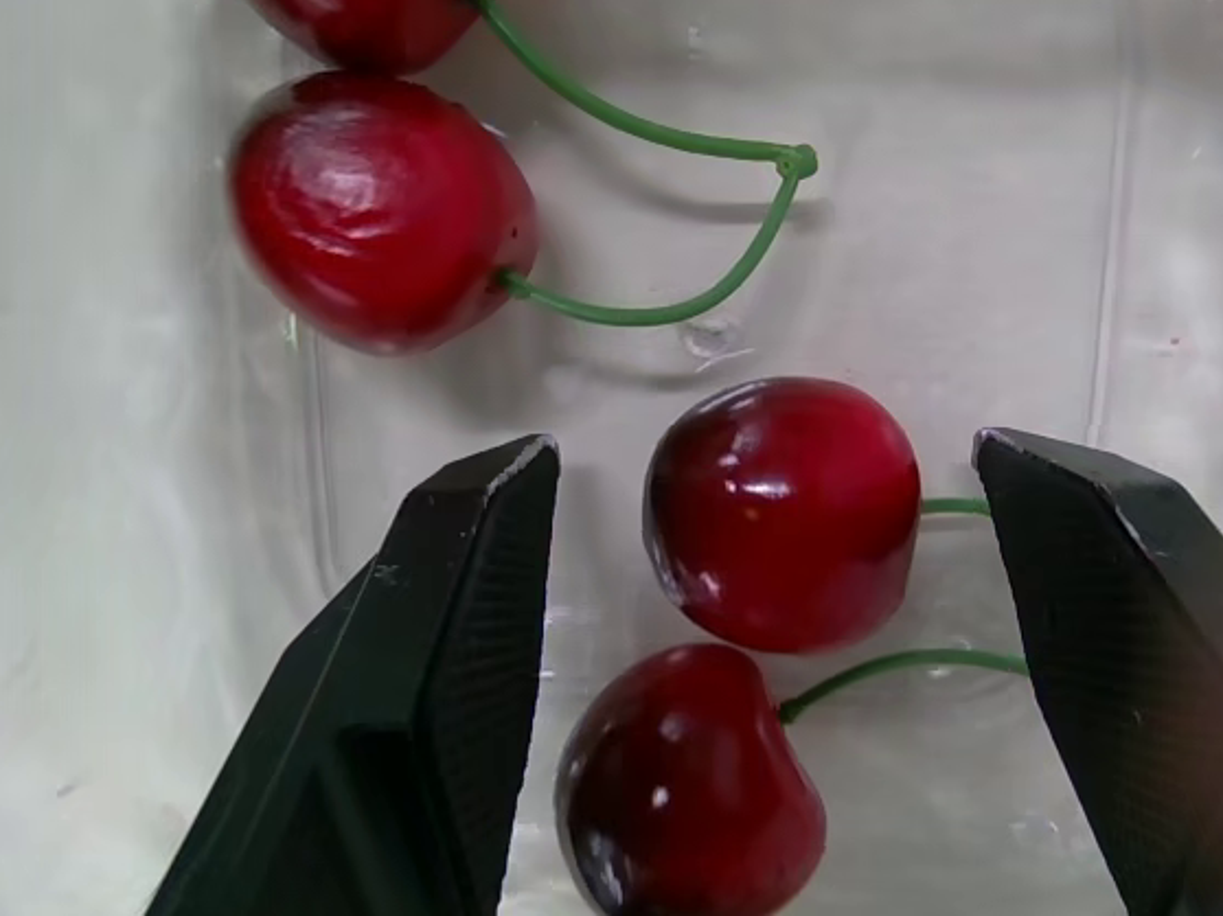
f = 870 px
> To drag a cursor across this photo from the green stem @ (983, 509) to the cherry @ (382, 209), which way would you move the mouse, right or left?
left
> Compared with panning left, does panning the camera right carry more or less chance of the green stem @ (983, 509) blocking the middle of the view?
more
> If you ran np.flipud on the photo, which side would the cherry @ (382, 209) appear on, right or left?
left
